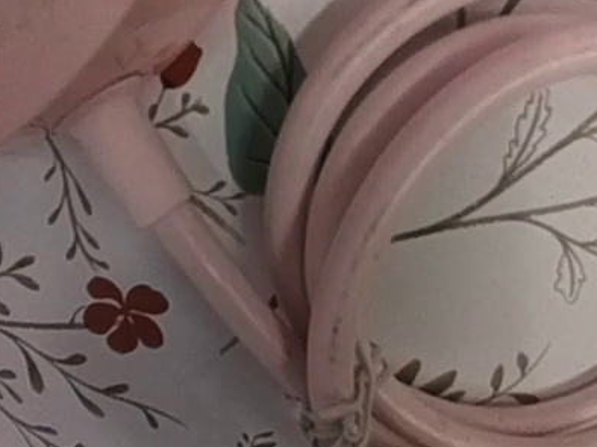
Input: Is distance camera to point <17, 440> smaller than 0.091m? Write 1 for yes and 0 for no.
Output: 0
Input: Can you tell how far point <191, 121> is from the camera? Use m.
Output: 0.082
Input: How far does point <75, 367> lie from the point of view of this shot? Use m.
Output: 0.104
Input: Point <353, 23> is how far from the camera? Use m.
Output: 0.069
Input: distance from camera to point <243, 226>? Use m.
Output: 0.087
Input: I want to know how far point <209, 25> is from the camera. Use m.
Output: 0.076
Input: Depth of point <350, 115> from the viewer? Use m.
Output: 0.075
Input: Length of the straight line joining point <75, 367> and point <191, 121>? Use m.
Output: 0.062
